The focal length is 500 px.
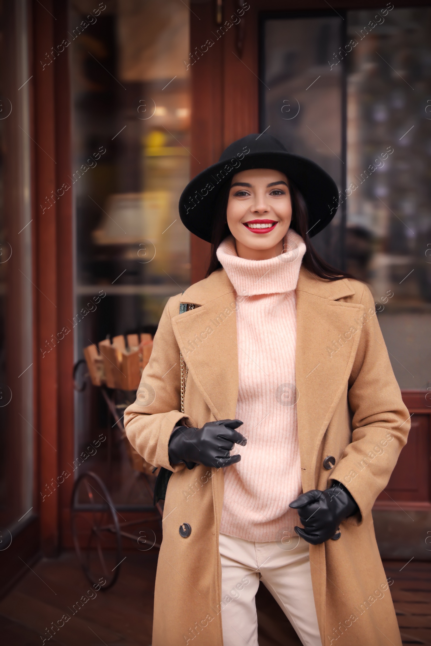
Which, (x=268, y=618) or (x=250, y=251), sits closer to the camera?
(x=250, y=251)

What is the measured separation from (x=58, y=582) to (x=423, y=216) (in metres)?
2.79

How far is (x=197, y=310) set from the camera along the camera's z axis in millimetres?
1658

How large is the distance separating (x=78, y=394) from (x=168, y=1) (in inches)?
89.0

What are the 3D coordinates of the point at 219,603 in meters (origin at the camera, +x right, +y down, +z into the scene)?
(0.01, 0.84, 1.50)

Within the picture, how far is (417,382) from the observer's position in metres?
2.75

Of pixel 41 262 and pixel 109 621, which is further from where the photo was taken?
pixel 41 262

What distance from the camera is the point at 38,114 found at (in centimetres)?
282

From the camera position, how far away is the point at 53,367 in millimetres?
2889

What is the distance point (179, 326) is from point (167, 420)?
1.01 feet

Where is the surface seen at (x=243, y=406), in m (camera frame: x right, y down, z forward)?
(0.09, 0.26, 1.57)

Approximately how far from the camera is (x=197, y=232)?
197 cm

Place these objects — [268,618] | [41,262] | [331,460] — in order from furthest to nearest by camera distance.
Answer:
1. [41,262]
2. [268,618]
3. [331,460]

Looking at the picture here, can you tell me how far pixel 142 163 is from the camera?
2871mm

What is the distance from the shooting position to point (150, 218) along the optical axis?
2869 mm

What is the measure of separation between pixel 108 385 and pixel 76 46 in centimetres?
191

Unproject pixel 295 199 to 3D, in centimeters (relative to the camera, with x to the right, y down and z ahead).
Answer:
(28, -42, 172)

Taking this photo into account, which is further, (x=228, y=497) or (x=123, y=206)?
(x=123, y=206)

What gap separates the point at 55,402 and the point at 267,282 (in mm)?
1788

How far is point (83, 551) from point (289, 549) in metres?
1.80

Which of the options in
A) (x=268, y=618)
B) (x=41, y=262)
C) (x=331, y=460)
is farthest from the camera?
(x=41, y=262)

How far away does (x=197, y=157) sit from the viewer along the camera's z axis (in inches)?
108

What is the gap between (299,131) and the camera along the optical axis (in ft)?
8.75
